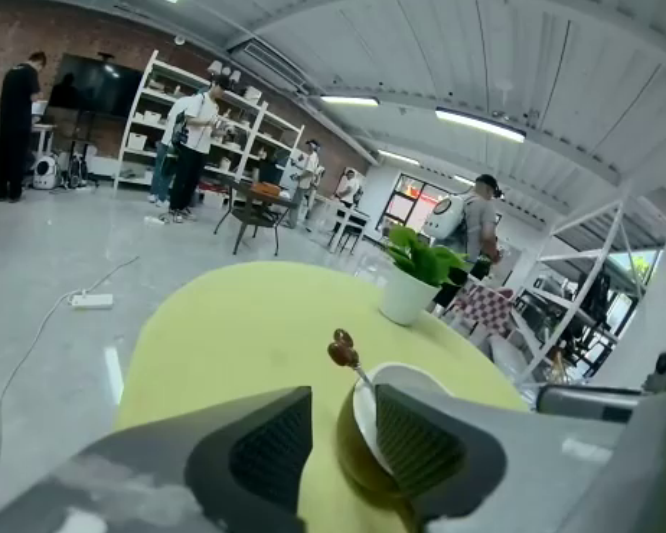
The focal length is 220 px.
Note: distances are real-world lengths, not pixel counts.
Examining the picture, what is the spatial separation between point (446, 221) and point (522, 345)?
2453 mm

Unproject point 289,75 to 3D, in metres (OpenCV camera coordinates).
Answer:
(-0.738, -3.198, 2.958)

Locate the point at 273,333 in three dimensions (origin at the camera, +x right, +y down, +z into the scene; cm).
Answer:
(-6.9, 7.7, 23.8)

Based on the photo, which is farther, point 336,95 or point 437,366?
point 336,95

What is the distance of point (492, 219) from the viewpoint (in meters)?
1.44

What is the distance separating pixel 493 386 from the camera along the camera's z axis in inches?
11.81

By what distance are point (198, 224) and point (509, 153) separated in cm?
440.2

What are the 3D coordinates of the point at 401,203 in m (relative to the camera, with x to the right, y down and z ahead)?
(1.480, -1.371, 4.522)

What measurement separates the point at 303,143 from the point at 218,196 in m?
2.23

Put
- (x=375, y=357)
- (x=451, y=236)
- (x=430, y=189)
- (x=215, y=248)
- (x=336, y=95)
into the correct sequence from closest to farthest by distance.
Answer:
(x=375, y=357)
(x=451, y=236)
(x=215, y=248)
(x=336, y=95)
(x=430, y=189)

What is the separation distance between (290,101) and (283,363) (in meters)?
4.84

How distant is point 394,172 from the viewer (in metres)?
4.58

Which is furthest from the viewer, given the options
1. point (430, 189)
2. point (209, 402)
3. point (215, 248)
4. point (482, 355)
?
point (430, 189)

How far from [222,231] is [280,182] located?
2.04m

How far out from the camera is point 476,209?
147.9 cm

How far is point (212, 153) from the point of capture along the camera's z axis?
322.2cm

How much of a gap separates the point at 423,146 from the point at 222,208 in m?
3.89

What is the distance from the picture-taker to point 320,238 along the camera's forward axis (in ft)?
12.44

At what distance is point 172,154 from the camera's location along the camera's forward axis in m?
2.00

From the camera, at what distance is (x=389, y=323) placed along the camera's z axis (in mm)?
382

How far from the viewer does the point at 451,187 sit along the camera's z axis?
404.4 cm

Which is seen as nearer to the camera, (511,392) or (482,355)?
(511,392)

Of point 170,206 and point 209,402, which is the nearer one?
point 209,402
